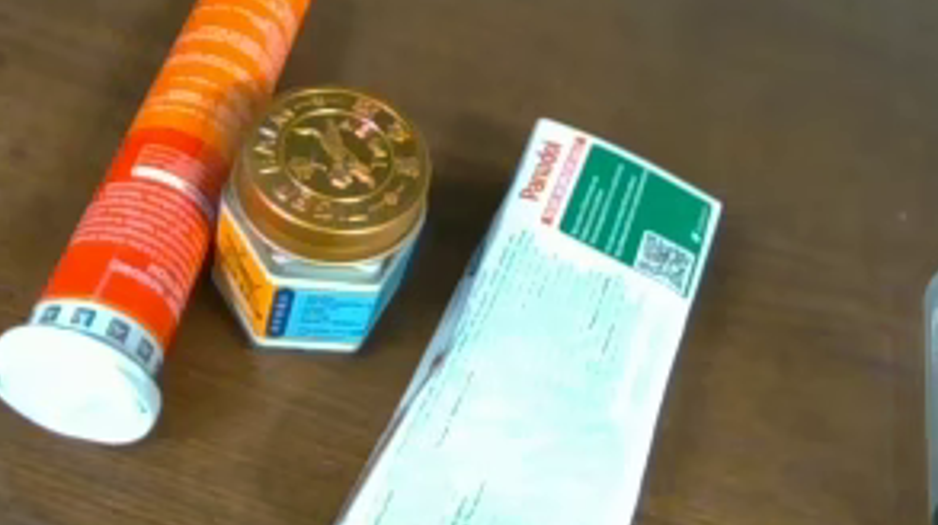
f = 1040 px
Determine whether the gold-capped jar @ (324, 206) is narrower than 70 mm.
yep
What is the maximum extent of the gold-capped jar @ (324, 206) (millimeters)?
Somewhere around 57 mm.
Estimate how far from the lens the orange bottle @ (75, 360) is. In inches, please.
About 7.7 in.
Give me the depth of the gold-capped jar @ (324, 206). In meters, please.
It's about 0.204 m away.
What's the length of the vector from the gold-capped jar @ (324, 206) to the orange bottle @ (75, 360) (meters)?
It's about 0.055 m.
